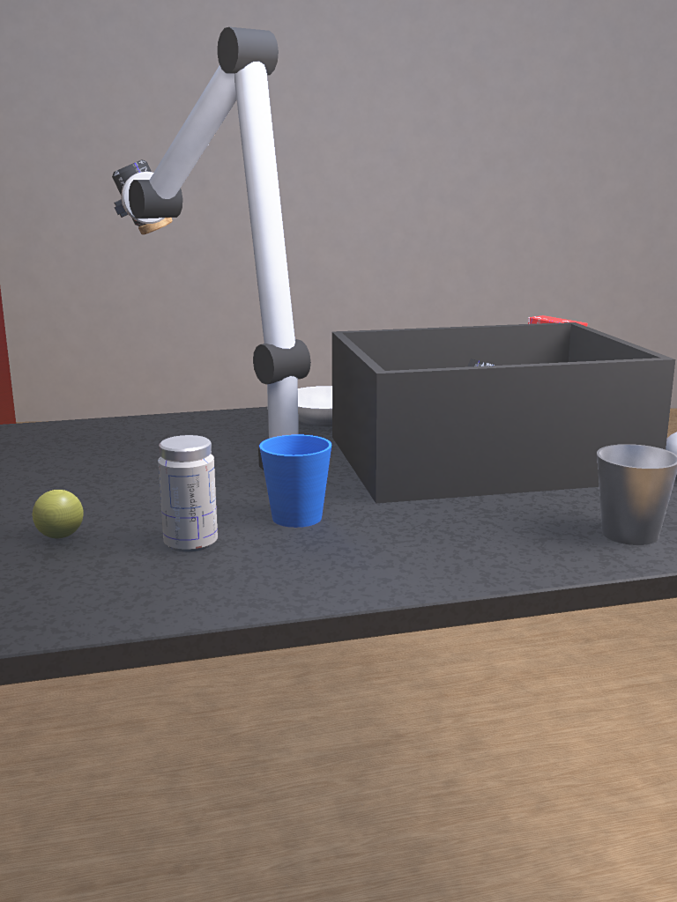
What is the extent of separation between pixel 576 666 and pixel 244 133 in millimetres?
1562

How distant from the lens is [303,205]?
4136mm

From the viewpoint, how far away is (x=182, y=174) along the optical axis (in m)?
1.284

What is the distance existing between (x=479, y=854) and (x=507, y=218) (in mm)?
3202

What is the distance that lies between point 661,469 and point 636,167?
141.50 inches

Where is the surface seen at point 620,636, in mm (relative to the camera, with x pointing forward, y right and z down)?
(2356, 731, 482)

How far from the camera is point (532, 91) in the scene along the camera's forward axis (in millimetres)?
4048

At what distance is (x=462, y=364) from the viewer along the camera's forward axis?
4.708 feet

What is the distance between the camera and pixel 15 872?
1.578 meters

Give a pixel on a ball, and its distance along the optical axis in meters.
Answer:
[57, 513], 1.028 meters

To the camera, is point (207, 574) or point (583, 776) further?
point (583, 776)

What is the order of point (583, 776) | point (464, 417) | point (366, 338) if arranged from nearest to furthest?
point (464, 417), point (366, 338), point (583, 776)

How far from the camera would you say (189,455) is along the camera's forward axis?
984mm

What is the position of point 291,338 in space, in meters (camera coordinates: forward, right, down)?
(1.242, -0.065, -0.154)

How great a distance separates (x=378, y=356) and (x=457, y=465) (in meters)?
0.302

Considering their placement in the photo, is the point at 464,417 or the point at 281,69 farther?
the point at 281,69

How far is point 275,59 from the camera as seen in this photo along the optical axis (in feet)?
3.891

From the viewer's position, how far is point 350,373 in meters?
1.272
